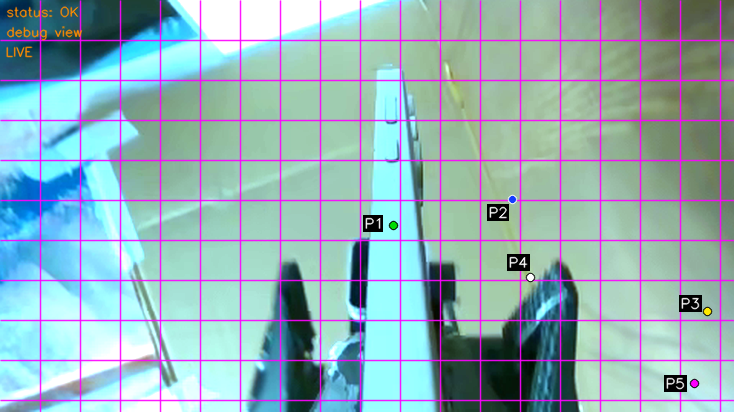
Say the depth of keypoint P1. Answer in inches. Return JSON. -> {"result_in": 3.9}
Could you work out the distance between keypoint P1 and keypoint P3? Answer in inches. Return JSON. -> {"result_in": 14.3}
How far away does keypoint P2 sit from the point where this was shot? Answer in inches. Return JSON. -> {"result_in": 28.6}
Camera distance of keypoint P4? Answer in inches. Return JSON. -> {"result_in": 30.8}
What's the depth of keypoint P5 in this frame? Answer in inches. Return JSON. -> {"result_in": 16.1}
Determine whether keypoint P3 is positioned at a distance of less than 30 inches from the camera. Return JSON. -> {"result": true}
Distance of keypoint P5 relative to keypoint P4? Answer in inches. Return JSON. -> {"result_in": 14.8}
